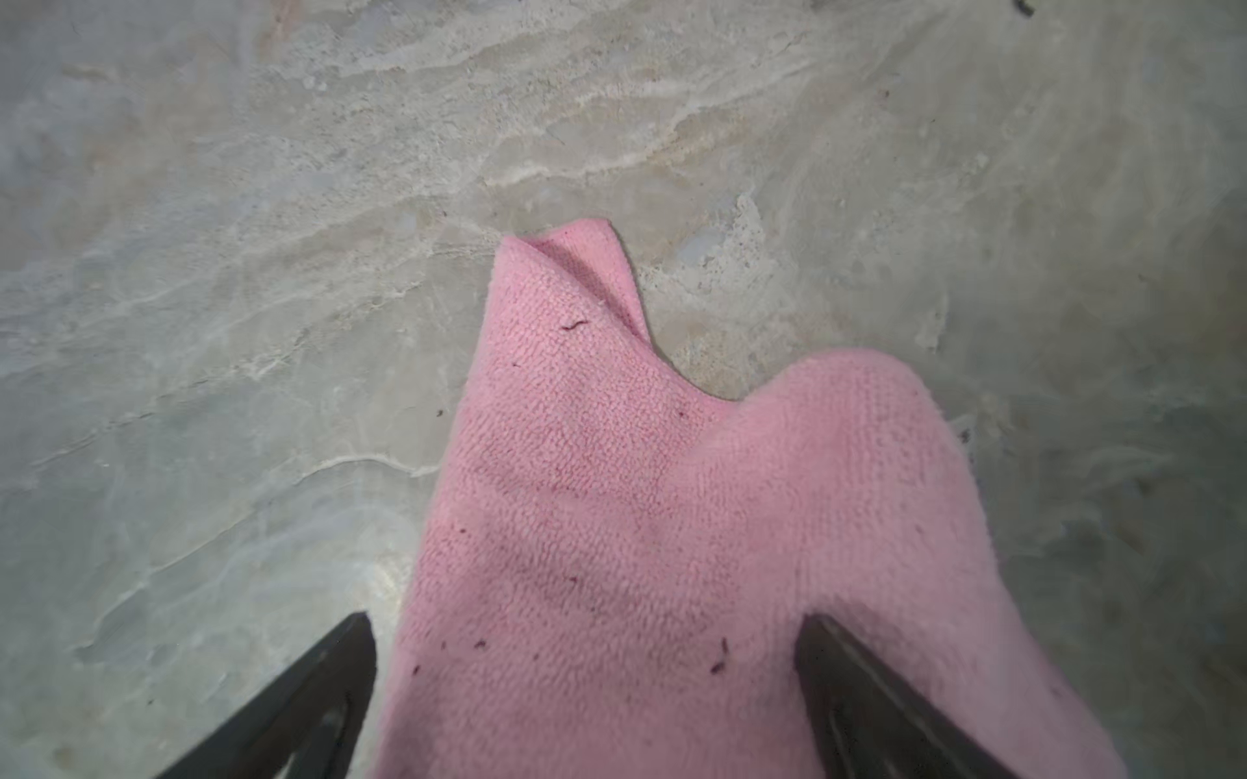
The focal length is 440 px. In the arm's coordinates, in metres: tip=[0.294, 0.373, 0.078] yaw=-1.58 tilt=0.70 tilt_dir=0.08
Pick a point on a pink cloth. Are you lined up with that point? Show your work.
Pink cloth: at (673, 527)
Going straight down, the gripper lands at: (604, 613)
Offset right in the picture ≈ 0.020 m
Offset up in the picture ≈ 0.020 m
Picture right, in the arm's axes = (cos(yaw), sin(yaw)) = (cos(-1.58), sin(-1.58)) = (-0.009, -1.000)
Picture up, in the arm's axes = (-sin(yaw), cos(yaw)) = (1.000, -0.009)
Move = offset right · picture right + offset up · picture up = 0.020 · (-0.009, -1.000) + 0.020 · (1.000, -0.009) = (0.020, -0.020) m
New position = tip + move = (0.294, 0.373) + (0.020, -0.020) = (0.314, 0.353) m
Distance to move = √(0.020² + (-0.020)²) = 0.028 m
Lined up (within 0.02 m)? 0.028 ≥ 0.02, so no
